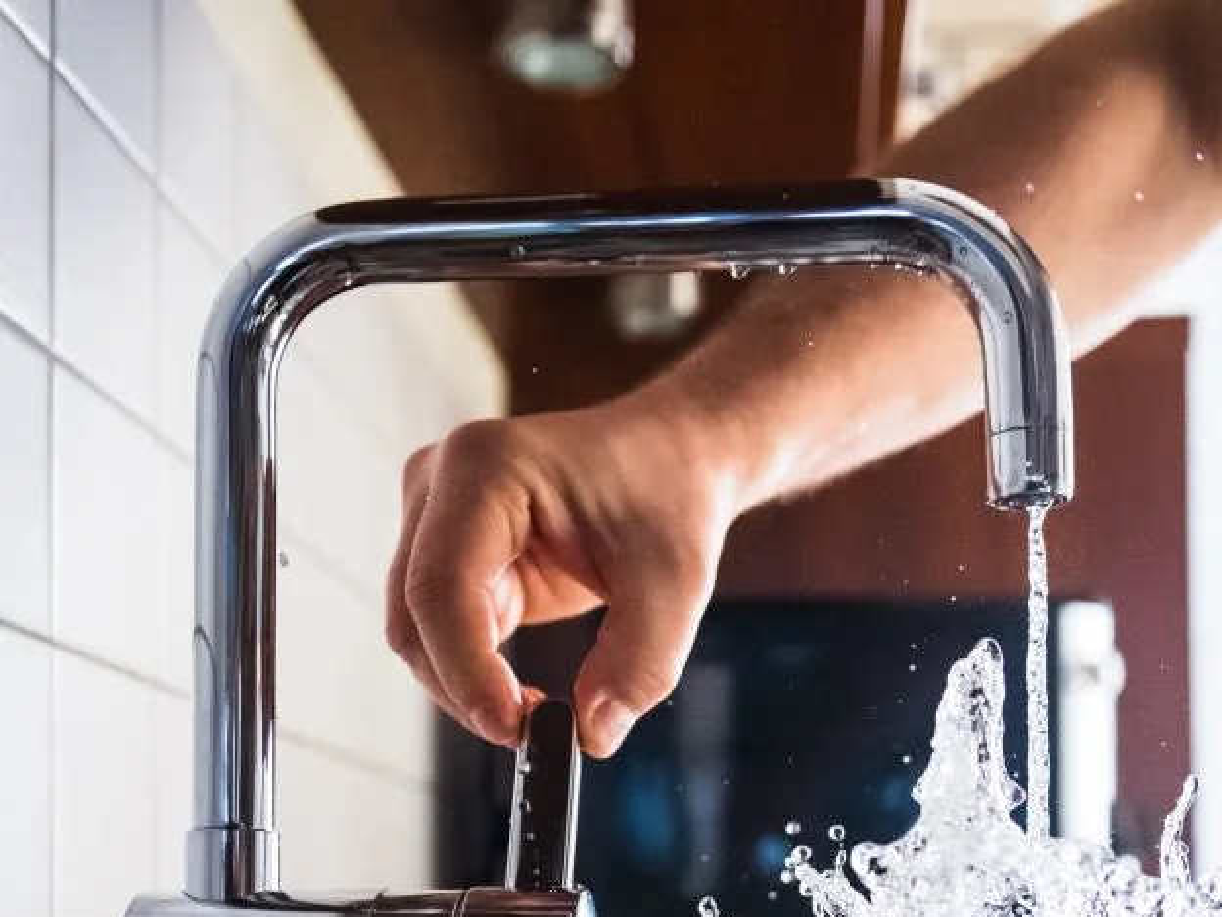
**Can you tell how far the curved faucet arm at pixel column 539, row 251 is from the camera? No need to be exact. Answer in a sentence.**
The estimated depth of the curved faucet arm at pixel column 539, row 251 from the camera is 780 mm.

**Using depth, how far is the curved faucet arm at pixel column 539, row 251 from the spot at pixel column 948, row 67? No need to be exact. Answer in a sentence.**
The curved faucet arm at pixel column 539, row 251 and the spot at pixel column 948, row 67 sit about 428 mm from each other.

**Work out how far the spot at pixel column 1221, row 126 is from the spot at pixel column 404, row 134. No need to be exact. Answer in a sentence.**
The straight-line distance between the spot at pixel column 1221, row 126 and the spot at pixel column 404, row 134 is 314 mm.

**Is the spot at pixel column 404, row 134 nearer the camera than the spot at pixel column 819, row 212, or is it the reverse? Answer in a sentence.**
Comparing the spot at pixel column 404, row 134 and the spot at pixel column 819, row 212, the smaller distance from the camera belongs to the spot at pixel column 819, row 212.

